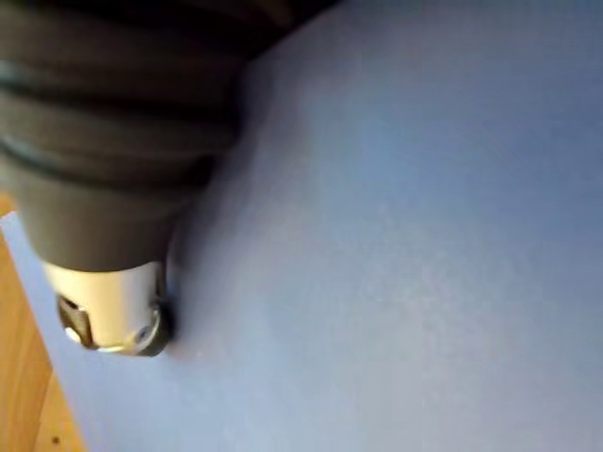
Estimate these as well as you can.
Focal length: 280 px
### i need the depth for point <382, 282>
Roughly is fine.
Point <382, 282> has a depth from the camera of 65 millimetres.

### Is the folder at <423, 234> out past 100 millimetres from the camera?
no

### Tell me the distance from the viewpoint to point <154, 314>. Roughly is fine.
Along the camera's viewing axis, point <154, 314> is 94 millimetres out.

